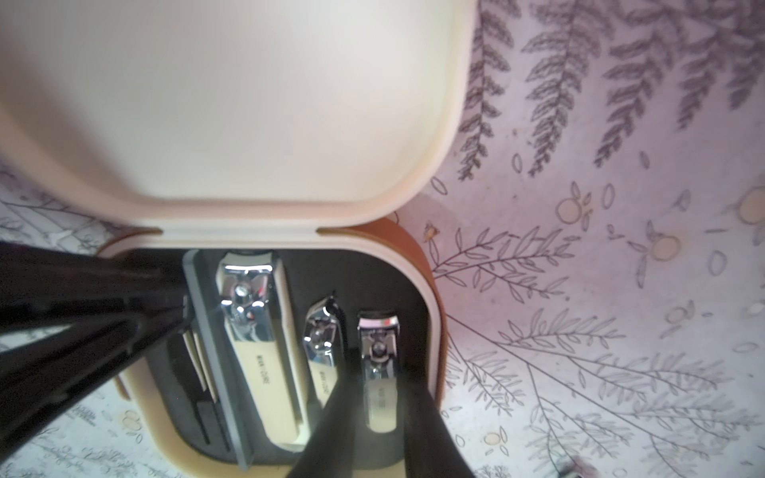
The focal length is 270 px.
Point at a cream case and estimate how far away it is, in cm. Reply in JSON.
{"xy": [229, 123], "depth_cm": 6.3}
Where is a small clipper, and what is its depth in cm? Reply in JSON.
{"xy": [378, 324], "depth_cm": 8.9}
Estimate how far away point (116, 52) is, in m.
0.058
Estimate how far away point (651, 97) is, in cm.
7.1
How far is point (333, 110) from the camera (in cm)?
6.5
